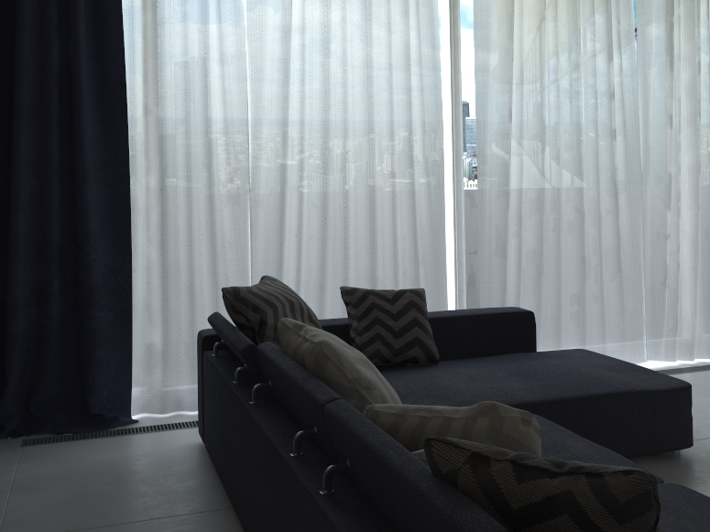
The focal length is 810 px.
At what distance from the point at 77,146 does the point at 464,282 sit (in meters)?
2.24

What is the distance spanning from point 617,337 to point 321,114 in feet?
7.38

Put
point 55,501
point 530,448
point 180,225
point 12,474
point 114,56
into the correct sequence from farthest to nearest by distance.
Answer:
1. point 180,225
2. point 114,56
3. point 12,474
4. point 55,501
5. point 530,448

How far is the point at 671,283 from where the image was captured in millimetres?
5022

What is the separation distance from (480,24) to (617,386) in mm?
2233

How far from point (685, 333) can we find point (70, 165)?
12.3 feet

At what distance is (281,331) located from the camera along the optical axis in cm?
260

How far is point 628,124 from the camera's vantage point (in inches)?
191

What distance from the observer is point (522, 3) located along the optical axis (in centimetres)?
454

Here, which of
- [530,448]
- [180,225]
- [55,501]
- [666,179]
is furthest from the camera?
[666,179]

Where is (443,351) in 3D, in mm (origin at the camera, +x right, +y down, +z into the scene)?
(423, 400, 3898)

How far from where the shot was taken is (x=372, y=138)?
4340 millimetres

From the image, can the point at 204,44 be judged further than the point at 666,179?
No

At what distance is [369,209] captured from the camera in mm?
4379

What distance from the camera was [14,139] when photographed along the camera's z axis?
3.74m

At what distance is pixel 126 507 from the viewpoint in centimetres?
299

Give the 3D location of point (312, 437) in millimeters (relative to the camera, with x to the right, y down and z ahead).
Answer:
(-106, 428, 2102)

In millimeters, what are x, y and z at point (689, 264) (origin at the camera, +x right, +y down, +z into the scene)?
(2090, -12, 5041)

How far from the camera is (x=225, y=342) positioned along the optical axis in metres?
3.18

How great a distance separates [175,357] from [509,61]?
7.96 feet

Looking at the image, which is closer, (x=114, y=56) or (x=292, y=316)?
(x=292, y=316)

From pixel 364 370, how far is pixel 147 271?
2.11m

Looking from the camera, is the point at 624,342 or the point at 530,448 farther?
the point at 624,342
